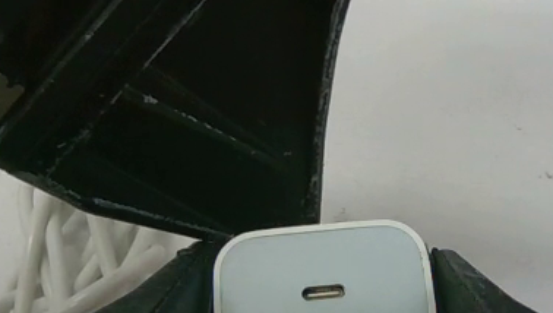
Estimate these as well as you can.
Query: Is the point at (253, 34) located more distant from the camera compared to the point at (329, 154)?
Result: no
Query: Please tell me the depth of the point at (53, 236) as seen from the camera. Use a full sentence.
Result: The distance between the lens and the point at (53, 236) is 28.5 centimetres.
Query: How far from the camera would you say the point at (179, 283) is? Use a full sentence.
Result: The point at (179, 283) lies at roughly 11.7 centimetres from the camera.
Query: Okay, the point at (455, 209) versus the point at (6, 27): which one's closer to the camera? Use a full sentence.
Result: Looking at the point at (455, 209) and the point at (6, 27), the camera sits closer to the point at (6, 27).
